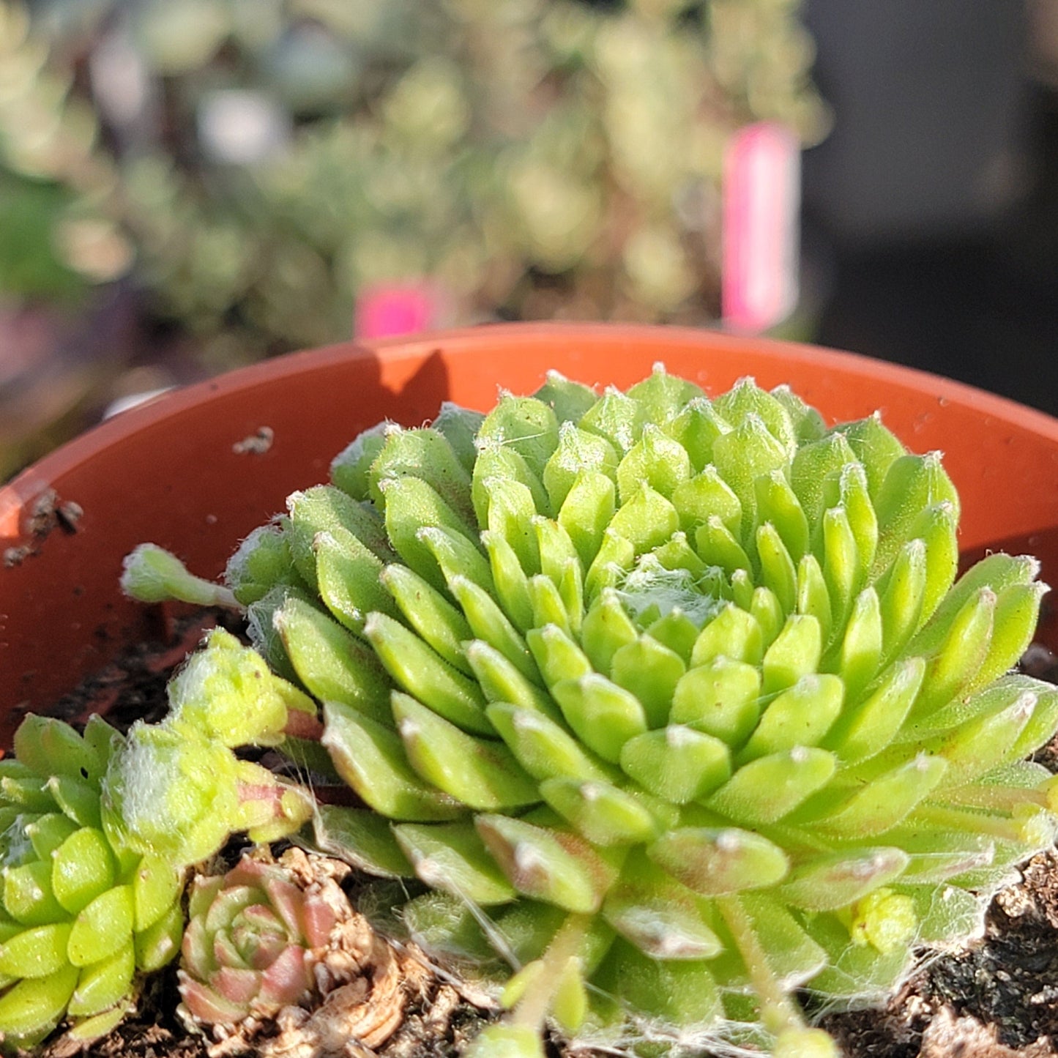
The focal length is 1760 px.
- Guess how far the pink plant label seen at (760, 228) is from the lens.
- 37.6 cm
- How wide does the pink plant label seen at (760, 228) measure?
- 1.6 cm
